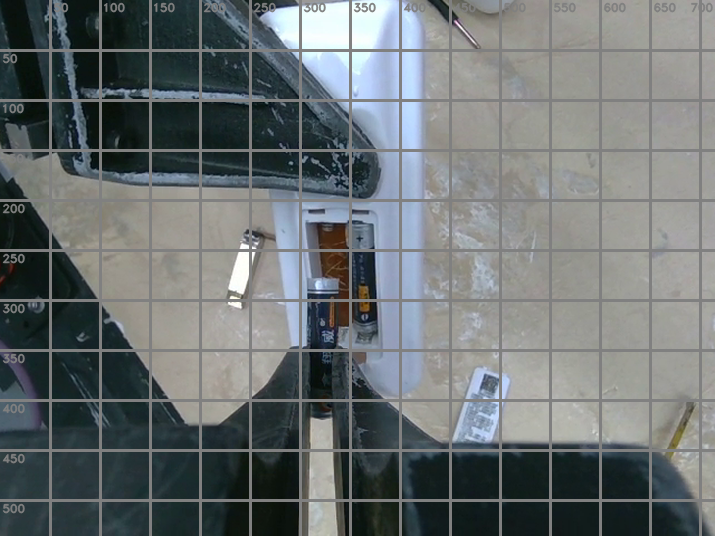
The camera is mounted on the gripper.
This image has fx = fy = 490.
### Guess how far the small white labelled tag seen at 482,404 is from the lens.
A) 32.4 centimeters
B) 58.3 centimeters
A) 32.4 centimeters

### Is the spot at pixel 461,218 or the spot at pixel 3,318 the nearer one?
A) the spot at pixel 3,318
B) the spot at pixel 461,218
B) the spot at pixel 461,218

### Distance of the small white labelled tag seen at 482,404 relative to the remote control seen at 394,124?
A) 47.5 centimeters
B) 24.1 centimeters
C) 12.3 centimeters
B) 24.1 centimeters

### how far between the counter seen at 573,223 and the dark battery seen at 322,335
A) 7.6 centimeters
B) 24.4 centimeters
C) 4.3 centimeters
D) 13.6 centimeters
B) 24.4 centimeters

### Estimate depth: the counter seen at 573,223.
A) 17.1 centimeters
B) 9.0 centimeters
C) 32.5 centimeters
C) 32.5 centimeters

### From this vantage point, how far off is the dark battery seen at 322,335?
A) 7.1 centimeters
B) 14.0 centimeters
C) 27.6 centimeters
B) 14.0 centimeters

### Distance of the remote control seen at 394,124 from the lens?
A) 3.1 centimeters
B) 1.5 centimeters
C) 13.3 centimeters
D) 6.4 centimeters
C) 13.3 centimeters

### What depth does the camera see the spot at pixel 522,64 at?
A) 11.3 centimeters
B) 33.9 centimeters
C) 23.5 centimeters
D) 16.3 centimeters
B) 33.9 centimeters

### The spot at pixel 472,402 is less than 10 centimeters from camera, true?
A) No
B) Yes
A) No

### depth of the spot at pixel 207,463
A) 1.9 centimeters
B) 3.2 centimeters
B) 3.2 centimeters

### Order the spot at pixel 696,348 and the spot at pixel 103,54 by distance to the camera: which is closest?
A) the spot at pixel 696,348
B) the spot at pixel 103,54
B) the spot at pixel 103,54

